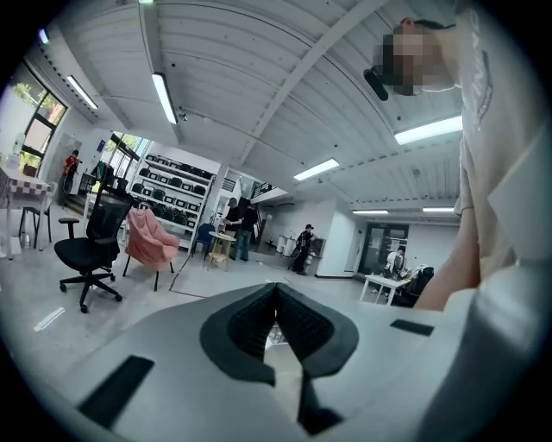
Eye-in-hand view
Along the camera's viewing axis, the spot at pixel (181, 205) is 2.76 m out.
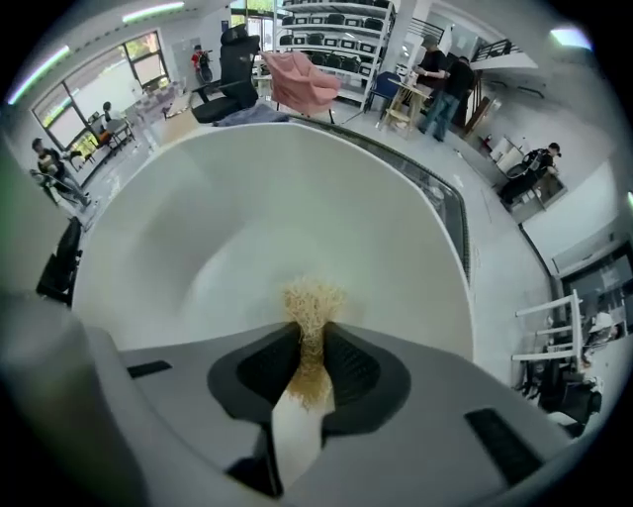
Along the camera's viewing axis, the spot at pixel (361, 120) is 1.80 m out.
